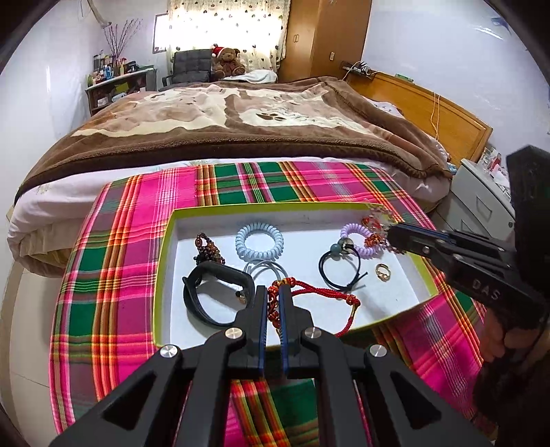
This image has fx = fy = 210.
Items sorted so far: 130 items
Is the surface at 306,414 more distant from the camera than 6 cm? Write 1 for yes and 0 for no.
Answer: 1
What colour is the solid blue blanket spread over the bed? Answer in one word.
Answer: Brown
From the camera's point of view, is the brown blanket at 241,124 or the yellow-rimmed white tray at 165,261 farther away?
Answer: the brown blanket
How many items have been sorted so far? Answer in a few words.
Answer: 130 items
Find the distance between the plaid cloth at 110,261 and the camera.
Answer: about 19.0 cm
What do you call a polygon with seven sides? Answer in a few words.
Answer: A heptagon
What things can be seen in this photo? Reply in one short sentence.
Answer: A tray of hair ties and bands sits on a checked cloth, with a bed, shelves, a window and black gripper parts also in view.
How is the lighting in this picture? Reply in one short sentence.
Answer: The room is brightly lit, and the tray and its contents show up clearly.
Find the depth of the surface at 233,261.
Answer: about 21.5 cm
